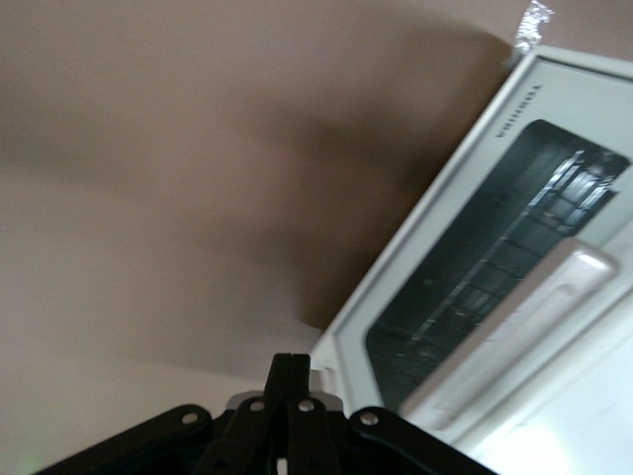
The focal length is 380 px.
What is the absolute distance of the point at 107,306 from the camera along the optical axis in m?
0.37

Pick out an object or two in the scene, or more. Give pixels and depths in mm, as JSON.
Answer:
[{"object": "silver bar handle", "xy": [514, 327], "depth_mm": 182}]

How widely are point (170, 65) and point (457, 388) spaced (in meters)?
0.28

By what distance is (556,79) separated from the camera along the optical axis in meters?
0.25

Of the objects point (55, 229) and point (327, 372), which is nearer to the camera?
point (55, 229)

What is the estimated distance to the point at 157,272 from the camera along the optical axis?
1.165 feet

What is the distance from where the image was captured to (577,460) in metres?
0.23

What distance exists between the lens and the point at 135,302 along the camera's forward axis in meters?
0.37

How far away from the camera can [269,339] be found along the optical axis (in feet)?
1.41

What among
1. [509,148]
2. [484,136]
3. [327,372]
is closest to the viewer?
[509,148]

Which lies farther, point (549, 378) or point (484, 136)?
point (484, 136)

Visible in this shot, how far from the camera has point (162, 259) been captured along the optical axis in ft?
1.14

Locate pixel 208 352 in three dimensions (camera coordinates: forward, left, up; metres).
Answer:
(0.424, 0.126, -0.128)

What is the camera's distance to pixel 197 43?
0.850 feet

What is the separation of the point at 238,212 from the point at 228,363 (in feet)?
0.66

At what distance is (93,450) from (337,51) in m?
0.27

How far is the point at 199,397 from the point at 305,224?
272 millimetres

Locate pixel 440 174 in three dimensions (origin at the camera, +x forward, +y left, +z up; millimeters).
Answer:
(319, -100, 53)
